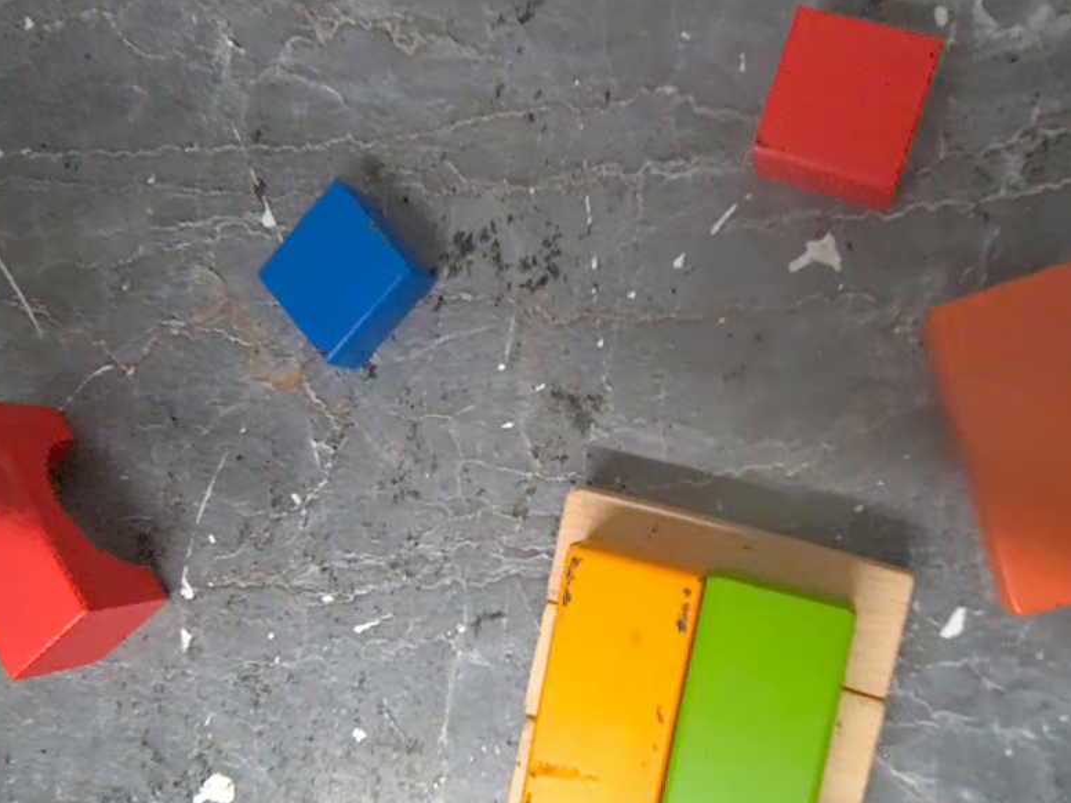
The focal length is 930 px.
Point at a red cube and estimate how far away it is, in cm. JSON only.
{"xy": [850, 88], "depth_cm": 18.8}
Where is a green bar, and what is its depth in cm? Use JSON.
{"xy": [768, 651], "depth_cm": 18.1}
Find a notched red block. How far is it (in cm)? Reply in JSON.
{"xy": [60, 600], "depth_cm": 22.4}
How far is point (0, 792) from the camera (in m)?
0.267
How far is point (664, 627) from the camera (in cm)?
18.6
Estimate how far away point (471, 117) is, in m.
0.225
